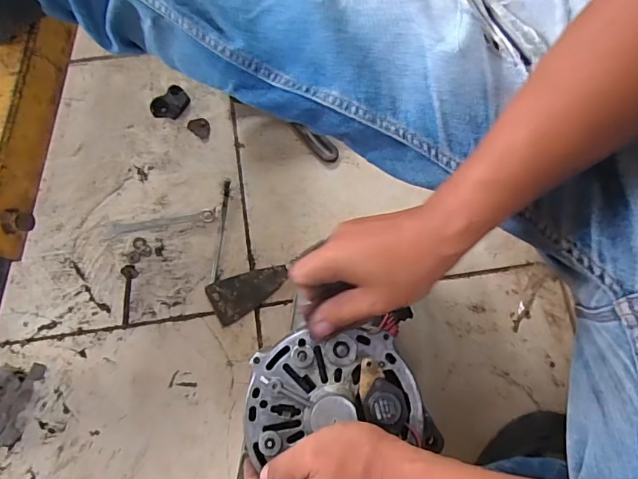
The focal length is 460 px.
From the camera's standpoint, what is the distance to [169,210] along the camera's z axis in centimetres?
63.1

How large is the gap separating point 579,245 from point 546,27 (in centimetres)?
16.1

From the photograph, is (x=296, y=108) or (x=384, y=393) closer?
(x=384, y=393)

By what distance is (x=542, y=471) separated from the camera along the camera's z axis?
0.439 meters

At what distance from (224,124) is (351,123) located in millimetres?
328

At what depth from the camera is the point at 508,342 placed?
1.953ft

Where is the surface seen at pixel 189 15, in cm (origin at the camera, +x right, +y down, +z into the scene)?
(-11.5, -19.8, 40.7)

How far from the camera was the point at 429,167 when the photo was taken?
378 millimetres

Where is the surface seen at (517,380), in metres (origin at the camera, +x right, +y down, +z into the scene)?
(0.252, 0.179, 0.583)

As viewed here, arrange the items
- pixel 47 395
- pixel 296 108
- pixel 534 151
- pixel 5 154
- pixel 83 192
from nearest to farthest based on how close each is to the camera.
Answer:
pixel 534 151, pixel 296 108, pixel 5 154, pixel 47 395, pixel 83 192

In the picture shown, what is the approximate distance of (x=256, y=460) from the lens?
0.341 m

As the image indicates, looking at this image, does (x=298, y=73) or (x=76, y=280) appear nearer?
(x=298, y=73)

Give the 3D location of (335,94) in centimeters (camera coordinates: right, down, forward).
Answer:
(1.4, -12.3, 38.9)

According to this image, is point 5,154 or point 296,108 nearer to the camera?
point 296,108

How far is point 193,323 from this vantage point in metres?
0.598

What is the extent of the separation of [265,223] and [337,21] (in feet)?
1.029

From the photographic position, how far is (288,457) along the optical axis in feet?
1.019

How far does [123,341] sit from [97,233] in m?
0.149

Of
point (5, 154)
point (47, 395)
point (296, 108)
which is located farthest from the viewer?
point (47, 395)

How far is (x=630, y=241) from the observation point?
0.302 metres

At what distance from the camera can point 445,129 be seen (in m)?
0.355

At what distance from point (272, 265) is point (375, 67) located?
0.314m

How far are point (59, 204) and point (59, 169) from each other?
0.167 feet
